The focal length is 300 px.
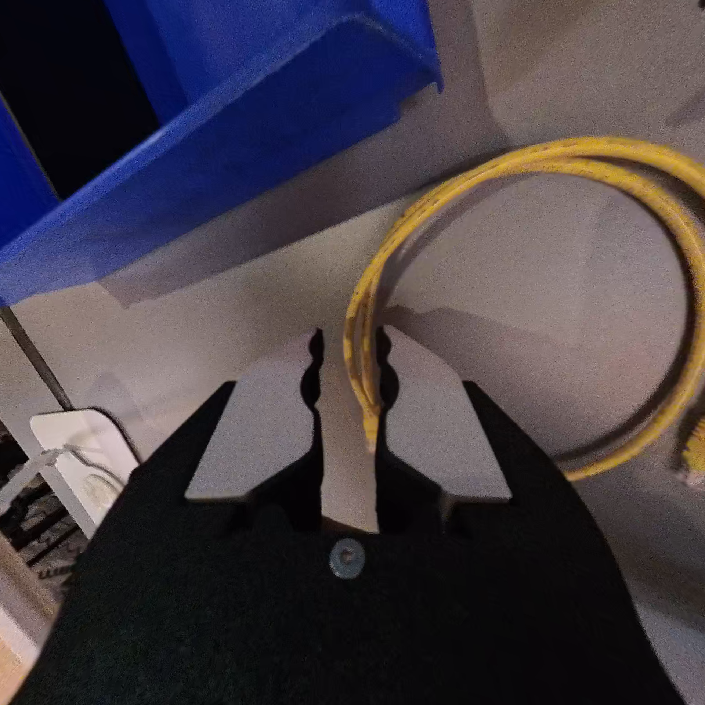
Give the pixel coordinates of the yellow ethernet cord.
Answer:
(496,167)

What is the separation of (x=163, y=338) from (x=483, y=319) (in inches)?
9.52

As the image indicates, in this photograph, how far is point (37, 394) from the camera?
0.34 meters

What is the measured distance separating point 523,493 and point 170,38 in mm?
251

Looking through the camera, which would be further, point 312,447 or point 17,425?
point 17,425

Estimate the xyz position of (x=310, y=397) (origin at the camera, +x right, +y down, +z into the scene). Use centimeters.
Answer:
(-1.5, 1.6, 10.3)

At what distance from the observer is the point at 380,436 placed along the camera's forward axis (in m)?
0.07

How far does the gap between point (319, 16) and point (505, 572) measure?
0.335 feet

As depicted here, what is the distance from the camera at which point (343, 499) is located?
248mm

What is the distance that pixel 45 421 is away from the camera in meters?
0.35

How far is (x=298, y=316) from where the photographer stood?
19.7cm

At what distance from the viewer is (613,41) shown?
0.364 ft

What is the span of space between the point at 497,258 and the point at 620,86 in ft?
0.24

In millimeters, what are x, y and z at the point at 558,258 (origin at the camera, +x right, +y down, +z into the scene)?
(98, -45, 141)

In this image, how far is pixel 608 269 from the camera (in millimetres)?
137

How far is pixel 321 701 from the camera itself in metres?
0.04

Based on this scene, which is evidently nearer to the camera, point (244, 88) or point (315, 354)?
point (244, 88)

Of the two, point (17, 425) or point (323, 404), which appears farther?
point (17, 425)
